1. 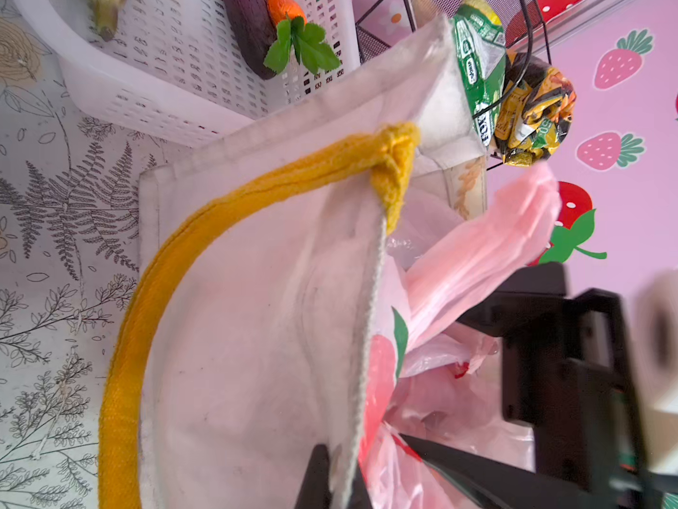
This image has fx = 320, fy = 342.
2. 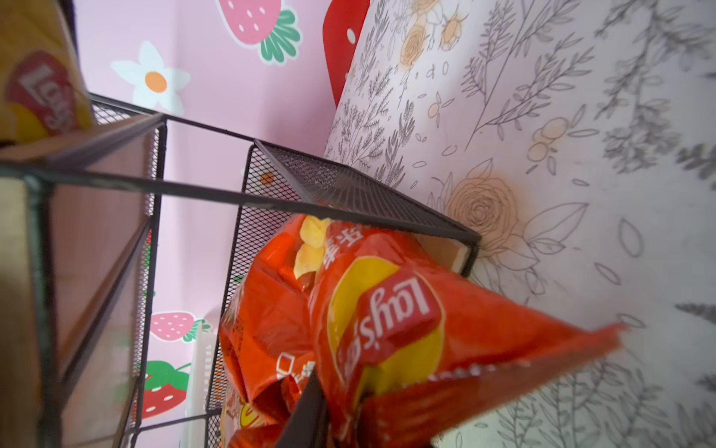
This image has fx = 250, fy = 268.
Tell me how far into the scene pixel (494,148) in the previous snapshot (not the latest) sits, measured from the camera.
approximately 19.1 inches
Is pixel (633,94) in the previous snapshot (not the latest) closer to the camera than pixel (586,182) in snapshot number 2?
no
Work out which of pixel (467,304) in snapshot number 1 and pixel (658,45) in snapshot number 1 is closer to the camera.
pixel (467,304) in snapshot number 1
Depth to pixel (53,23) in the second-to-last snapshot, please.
approximately 6.0 inches
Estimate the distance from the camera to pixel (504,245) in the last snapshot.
approximately 4.8 inches
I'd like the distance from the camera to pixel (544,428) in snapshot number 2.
approximately 4.0 inches
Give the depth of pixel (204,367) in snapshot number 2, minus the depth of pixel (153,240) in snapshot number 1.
8.5 inches
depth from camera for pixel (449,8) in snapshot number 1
approximately 16.2 inches
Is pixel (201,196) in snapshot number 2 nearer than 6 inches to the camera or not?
yes
